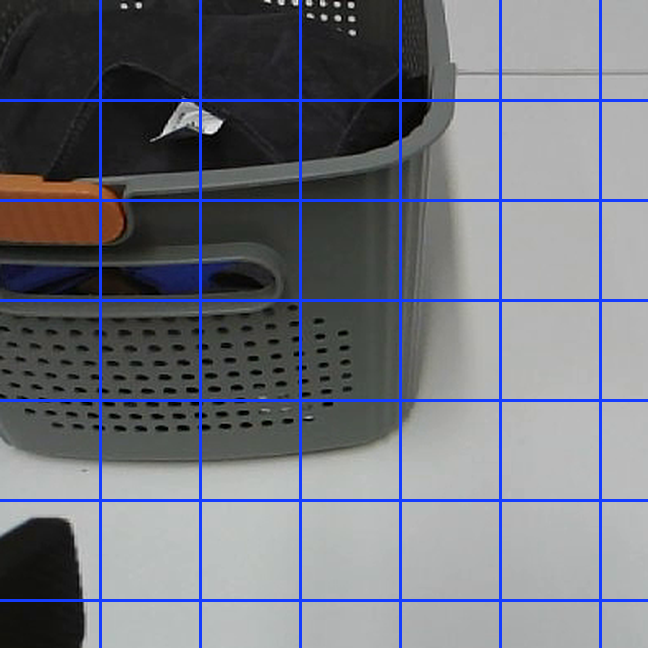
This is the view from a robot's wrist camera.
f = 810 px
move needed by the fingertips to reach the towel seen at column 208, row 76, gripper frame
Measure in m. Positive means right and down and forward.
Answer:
(-0.108, -0.057, 0.409)
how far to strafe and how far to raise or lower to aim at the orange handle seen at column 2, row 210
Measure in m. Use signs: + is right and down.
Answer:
(-0.127, -0.023)
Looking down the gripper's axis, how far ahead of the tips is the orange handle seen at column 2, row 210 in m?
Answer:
0.167
